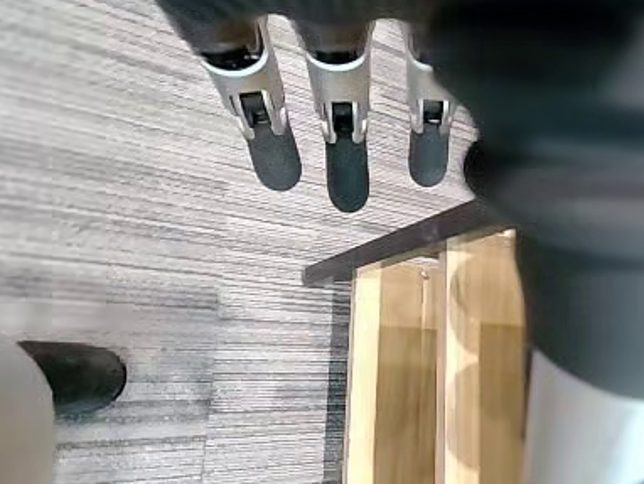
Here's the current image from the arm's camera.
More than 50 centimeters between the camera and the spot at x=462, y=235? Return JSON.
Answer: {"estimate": false}
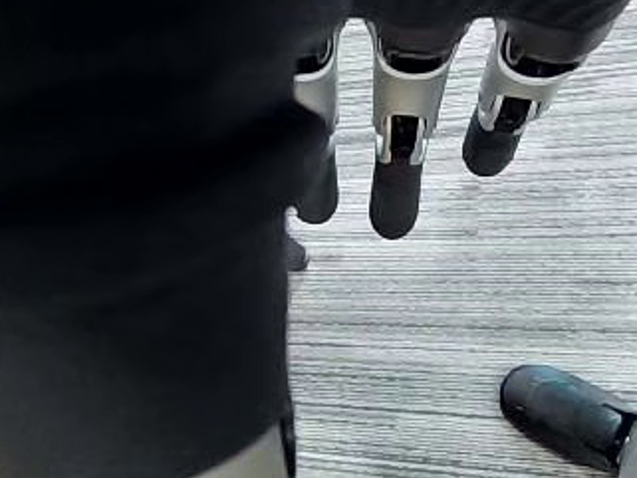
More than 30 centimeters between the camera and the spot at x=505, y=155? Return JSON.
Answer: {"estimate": false}
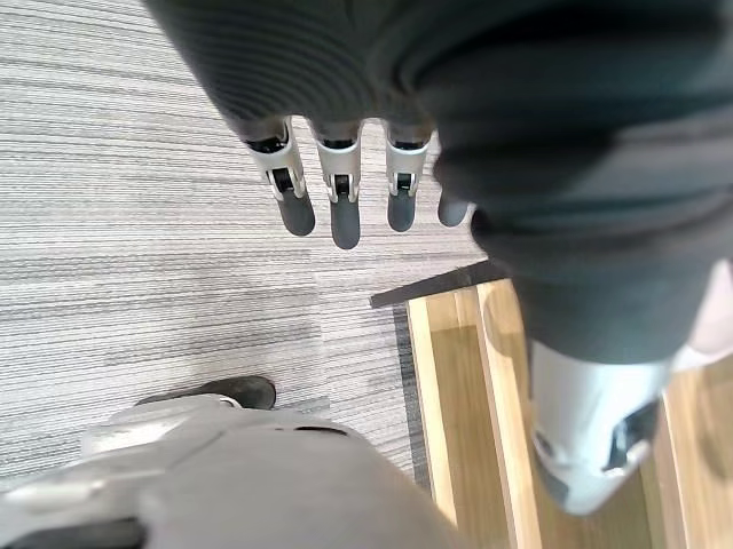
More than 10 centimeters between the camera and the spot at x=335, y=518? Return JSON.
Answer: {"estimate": false}
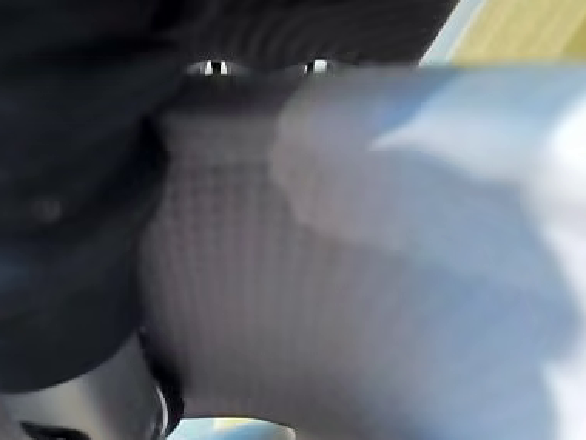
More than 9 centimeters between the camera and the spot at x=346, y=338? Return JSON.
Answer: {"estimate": false}
